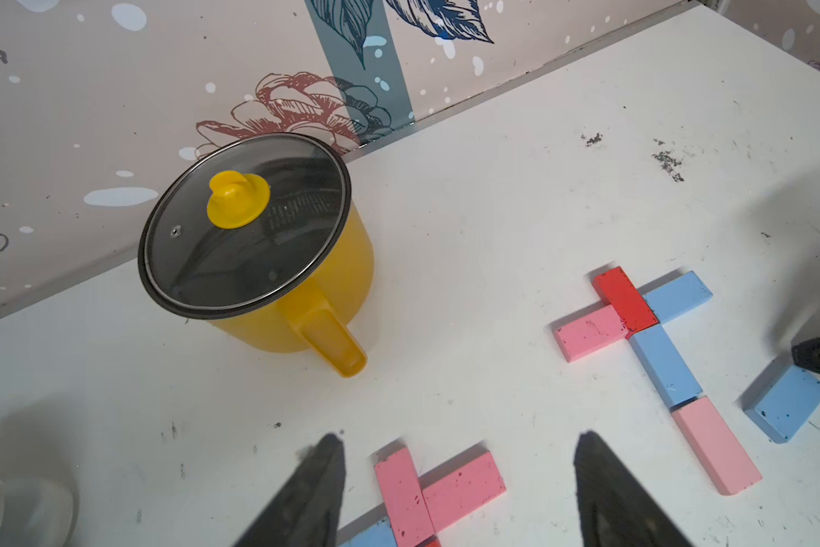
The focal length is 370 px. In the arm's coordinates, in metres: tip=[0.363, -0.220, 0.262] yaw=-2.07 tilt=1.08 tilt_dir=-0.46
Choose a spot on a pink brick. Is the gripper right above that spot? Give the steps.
Pink brick: at (398, 478)
Where the gripper would land: (479, 494)
Gap right in the image ≈ -0.063 m
Gap up in the image ≈ 0.010 m
Image right, in the arm's axes = (cos(yaw), sin(yaw)) = (cos(-2.07), sin(-2.07)) = (-0.479, -0.878)
Image up, in the arm's axes = (-sin(yaw), cos(yaw)) = (0.878, -0.479)
Move = gap right · image right + gap up · image up = -0.063 · (-0.479, -0.878) + 0.010 · (0.878, -0.479) = (0.039, 0.051) m
Target = tip + move = (0.363, -0.220) + (0.039, 0.051) = (0.402, -0.169) m
Distance to move = √(0.039² + 0.051²) = 0.064 m
Lined up (within 0.02 m)? 0.064 ≥ 0.02, so no
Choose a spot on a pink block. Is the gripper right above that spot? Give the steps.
Pink block: at (730, 467)
Where the gripper would land: (479, 494)
Gap right in the image ≈ 0.191 m
Gap up in the image ≈ 0.015 m
Image right, in the arm's axes = (cos(yaw), sin(yaw)) = (cos(-2.07), sin(-2.07)) = (-0.479, -0.878)
Image up, in the arm's axes = (-sin(yaw), cos(yaw)) = (0.878, -0.479)
Move = gap right · image right + gap up · image up = 0.191 · (-0.479, -0.878) + 0.015 · (0.878, -0.479) = (-0.078, -0.175) m
Target = tip + move = (0.363, -0.220) + (-0.078, -0.175) = (0.285, -0.395) m
Distance to move = √((-0.078)² + (-0.175)²) = 0.192 m
Lined up (within 0.02 m)? 0.192 ≥ 0.02, so no
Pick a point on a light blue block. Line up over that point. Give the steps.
Light blue block: at (678, 296)
Where the gripper would land: (479, 494)
Gap right in the image ≈ 0.194 m
Gap up in the image ≈ 0.147 m
Image right, in the arm's axes = (cos(yaw), sin(yaw)) = (cos(-2.07), sin(-2.07)) = (-0.479, -0.878)
Image up, in the arm's axes = (-sin(yaw), cos(yaw)) = (0.878, -0.479)
Move = gap right · image right + gap up · image up = 0.194 · (-0.479, -0.878) + 0.147 · (0.878, -0.479) = (0.036, -0.241) m
Target = tip + move = (0.363, -0.220) + (0.036, -0.241) = (0.399, -0.461) m
Distance to move = √(0.036² + (-0.241)²) = 0.244 m
Already lined up (within 0.02 m)? 0.244 ≥ 0.02, so no
